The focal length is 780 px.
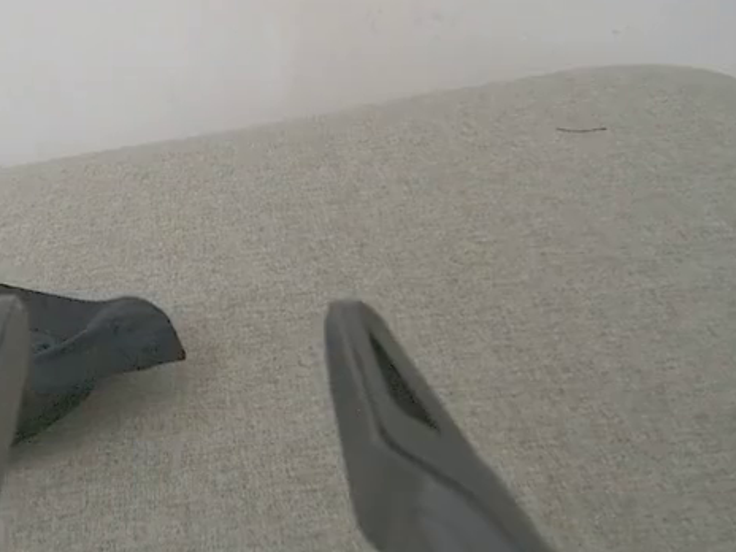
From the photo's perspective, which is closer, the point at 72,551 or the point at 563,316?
the point at 72,551

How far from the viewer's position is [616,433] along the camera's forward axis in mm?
245

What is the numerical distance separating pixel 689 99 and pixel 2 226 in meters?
0.34

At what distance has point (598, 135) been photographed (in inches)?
15.24

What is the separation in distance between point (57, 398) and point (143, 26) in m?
0.33

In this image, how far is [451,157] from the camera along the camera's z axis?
1.222 feet

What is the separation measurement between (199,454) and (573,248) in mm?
161

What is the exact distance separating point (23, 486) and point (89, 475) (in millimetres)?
20

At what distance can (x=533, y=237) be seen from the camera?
12.59 inches

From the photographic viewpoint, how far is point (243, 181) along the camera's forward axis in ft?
1.19

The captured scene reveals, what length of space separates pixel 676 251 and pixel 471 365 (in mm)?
100

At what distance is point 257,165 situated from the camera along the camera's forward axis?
0.37 meters

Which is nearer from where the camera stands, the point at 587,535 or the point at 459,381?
the point at 587,535

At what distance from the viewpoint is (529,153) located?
372mm

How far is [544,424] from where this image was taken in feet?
0.81

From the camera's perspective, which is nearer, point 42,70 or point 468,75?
point 42,70

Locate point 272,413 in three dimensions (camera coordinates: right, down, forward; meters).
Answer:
(-0.030, 0.043, 0.247)

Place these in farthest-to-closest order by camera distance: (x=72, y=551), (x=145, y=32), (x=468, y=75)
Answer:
1. (x=468, y=75)
2. (x=145, y=32)
3. (x=72, y=551)

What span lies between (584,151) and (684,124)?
0.177 ft

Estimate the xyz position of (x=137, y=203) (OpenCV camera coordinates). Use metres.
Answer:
(-0.105, -0.033, 0.348)

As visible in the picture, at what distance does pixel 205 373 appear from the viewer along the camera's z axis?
0.850 feet

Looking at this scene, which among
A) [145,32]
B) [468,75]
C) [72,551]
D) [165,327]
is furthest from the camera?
[468,75]

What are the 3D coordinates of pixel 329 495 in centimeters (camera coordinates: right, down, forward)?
(-1.2, 6.1, 22.5)
